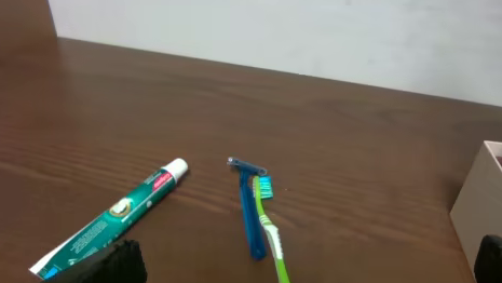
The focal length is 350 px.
### Sweeping a ruler's edge bottom-to-top across the picture, which object does it meet first, the toothpaste tube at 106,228 or the white cap at 177,166? Answer in JSON.
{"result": "the toothpaste tube"}

### Hit the toothpaste tube from its left side, as seen in the image: would it move toward the picture's middle? Answer in JSON.
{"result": "yes"}

### Does moving the toothpaste tube to the image centre require increasing its x-coordinate? Answer in JSON.
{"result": "yes"}

### Which of the toothpaste tube or the white cap at 177,166 would a wiper moving downward from the image's top border reach sooner? Answer in JSON.
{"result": "the white cap"}

